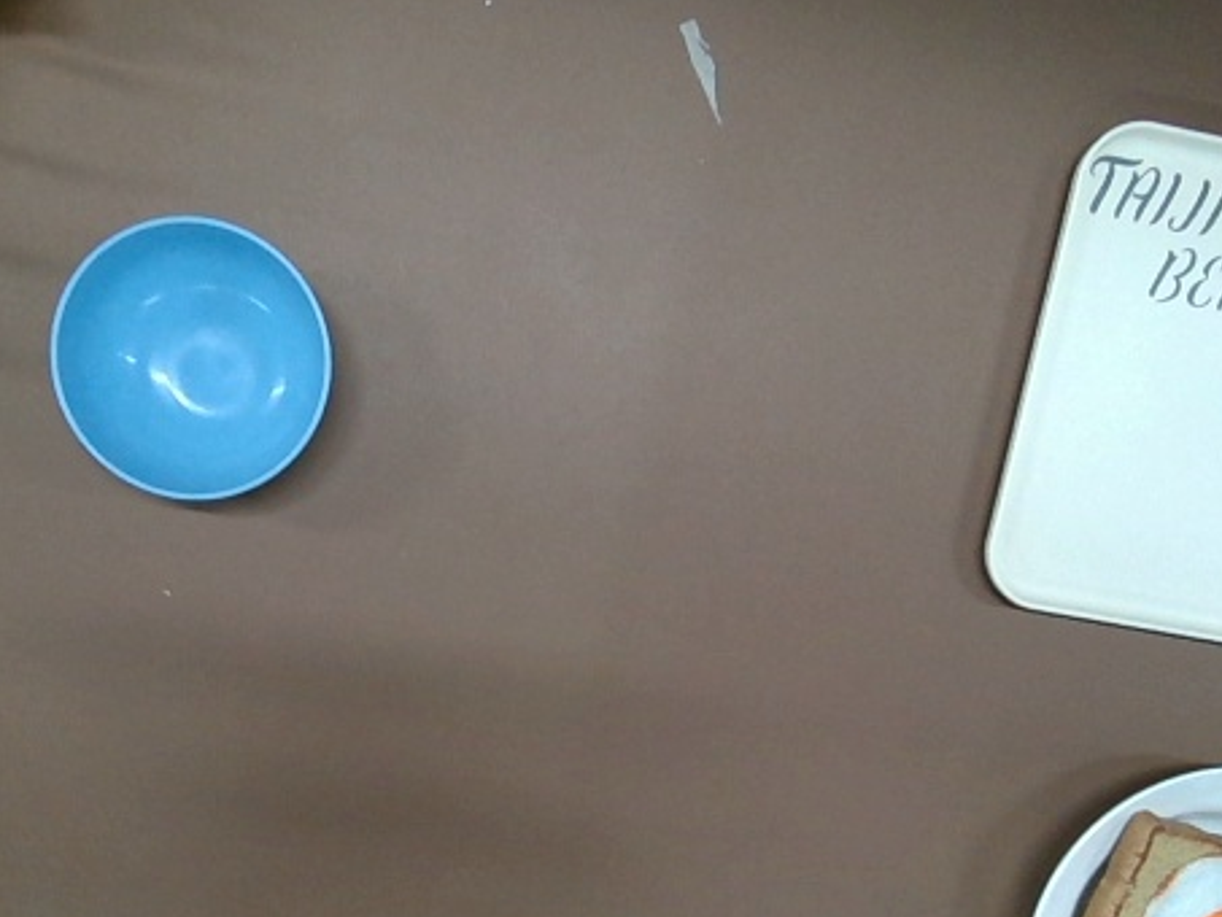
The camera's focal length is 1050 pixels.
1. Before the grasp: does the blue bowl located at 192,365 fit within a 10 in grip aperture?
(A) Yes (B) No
A
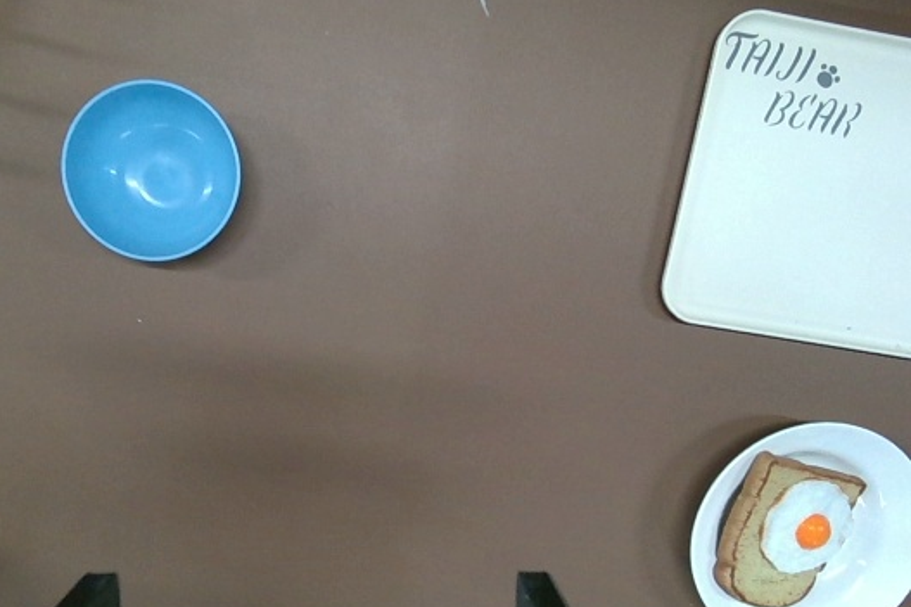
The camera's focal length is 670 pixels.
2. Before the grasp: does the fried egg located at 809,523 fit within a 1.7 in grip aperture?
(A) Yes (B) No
B
